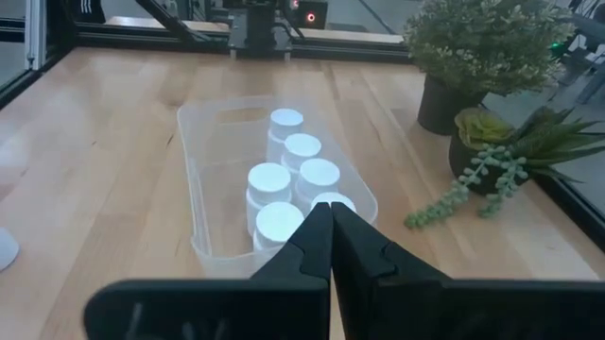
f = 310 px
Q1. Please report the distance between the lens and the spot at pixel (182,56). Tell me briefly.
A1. 600 mm.

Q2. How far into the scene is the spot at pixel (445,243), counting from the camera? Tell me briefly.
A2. Somewhere near 316 mm.

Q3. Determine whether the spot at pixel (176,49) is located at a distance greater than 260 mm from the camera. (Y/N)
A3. Y

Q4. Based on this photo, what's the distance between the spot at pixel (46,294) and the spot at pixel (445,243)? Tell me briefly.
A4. 358 mm or so.

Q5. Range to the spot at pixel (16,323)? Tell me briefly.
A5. The camera is 221 mm from the spot at pixel (16,323).

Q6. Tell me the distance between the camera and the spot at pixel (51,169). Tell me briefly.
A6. 338 mm from the camera.

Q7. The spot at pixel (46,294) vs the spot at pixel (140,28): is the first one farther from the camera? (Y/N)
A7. N

